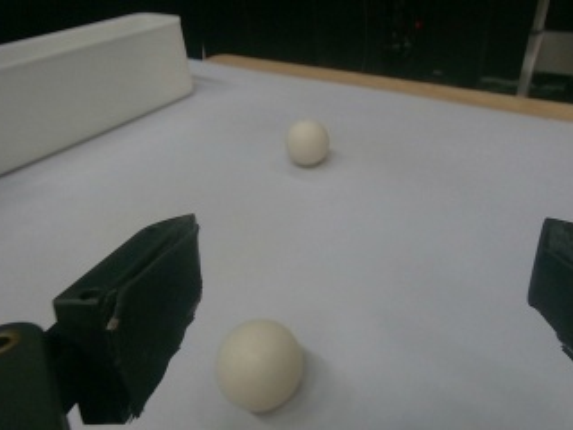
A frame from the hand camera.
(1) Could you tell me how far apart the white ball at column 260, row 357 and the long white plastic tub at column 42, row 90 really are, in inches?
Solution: 14.9 inches
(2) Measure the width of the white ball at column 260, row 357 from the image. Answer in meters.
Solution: 0.038 meters
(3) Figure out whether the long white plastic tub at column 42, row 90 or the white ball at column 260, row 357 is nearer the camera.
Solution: The white ball
